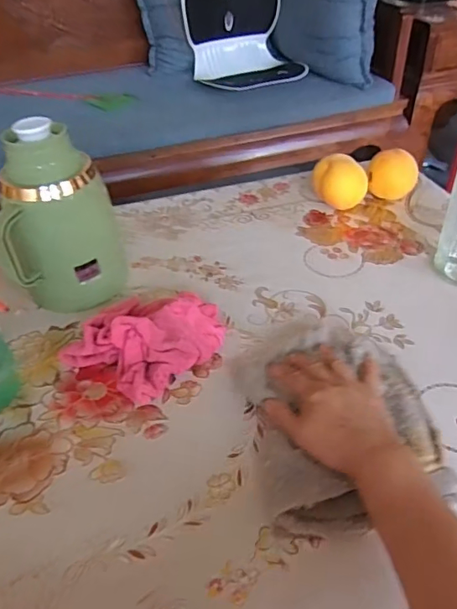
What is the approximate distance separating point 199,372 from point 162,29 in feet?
5.020

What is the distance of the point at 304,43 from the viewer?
1632 mm

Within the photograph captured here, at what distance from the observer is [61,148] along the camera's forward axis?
0.571 metres

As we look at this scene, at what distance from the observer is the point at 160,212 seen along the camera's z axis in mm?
841

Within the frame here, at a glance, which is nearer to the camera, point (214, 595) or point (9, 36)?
point (214, 595)

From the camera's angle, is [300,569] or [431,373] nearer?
[300,569]

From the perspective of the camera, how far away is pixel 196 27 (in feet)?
5.245

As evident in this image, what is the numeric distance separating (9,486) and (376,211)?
642 mm

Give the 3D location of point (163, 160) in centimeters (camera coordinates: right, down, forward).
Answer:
(-19.3, -42.4, 145.0)

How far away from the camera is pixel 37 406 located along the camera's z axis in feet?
1.759

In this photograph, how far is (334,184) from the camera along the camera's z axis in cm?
78.4

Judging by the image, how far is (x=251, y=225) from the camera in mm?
791

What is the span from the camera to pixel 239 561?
0.410 metres

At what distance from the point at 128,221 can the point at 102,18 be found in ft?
4.284

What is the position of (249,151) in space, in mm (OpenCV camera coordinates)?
(64, -467, 1504)

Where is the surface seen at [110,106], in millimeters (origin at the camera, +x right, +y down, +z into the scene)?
(-378, -635, 1568)

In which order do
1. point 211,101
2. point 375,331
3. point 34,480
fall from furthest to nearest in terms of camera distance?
1. point 211,101
2. point 375,331
3. point 34,480

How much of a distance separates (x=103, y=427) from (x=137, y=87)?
4.674 feet

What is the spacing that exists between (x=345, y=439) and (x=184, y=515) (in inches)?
6.12

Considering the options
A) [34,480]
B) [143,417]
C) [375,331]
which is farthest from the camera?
[375,331]

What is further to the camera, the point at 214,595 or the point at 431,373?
the point at 431,373

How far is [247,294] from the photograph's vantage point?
2.176ft

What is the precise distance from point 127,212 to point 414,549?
0.671 metres
